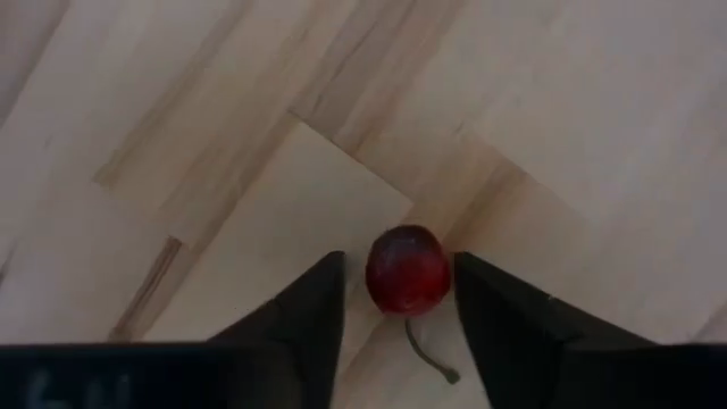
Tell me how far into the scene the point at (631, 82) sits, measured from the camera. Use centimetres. 9.7
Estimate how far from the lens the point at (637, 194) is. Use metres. 0.101
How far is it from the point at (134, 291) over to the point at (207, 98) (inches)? 2.4
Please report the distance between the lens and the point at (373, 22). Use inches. 3.8
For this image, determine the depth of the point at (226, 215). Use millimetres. 105
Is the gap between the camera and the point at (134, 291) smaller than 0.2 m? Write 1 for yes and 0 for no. 1
